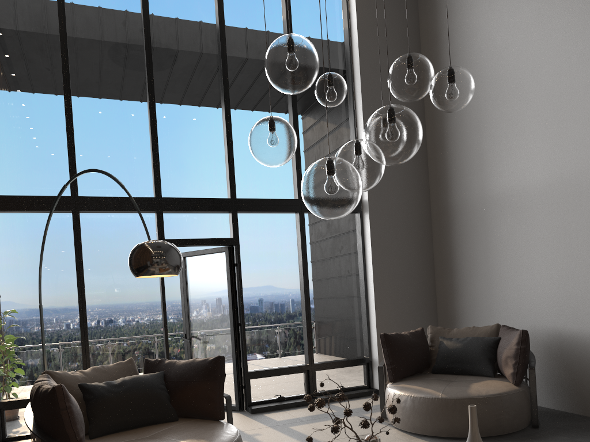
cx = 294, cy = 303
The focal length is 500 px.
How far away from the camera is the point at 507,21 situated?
17.6ft

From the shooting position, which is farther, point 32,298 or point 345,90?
point 32,298

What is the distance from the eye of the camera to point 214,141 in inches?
234

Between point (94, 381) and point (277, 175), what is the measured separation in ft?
11.4

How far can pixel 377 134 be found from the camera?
6.46 ft

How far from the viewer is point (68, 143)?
5.26 m

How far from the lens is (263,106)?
20.3 ft

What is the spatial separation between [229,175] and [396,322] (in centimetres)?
279

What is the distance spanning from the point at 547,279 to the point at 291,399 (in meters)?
3.15

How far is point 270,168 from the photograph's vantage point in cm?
620

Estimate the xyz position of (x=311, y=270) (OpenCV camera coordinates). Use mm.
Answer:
(215, -409, 6389)

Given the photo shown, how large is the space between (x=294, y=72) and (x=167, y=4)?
463cm

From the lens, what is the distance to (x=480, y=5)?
225 inches

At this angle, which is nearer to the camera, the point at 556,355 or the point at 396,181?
the point at 556,355

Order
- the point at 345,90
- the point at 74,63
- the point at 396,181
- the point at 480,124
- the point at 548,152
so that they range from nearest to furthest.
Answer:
the point at 345,90 → the point at 548,152 → the point at 74,63 → the point at 480,124 → the point at 396,181

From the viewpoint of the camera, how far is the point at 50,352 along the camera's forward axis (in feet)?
17.3

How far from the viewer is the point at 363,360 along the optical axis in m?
6.53

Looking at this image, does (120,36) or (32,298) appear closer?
(32,298)

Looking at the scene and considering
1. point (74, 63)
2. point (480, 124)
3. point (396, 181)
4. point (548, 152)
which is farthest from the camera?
point (396, 181)

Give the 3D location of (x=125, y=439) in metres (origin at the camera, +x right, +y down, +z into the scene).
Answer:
(-1.17, 0.94, 3.47)

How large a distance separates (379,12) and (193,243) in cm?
387

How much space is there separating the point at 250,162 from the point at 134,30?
1.89 m

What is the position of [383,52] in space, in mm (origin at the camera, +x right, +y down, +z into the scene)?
(1142, -3245, 6514)
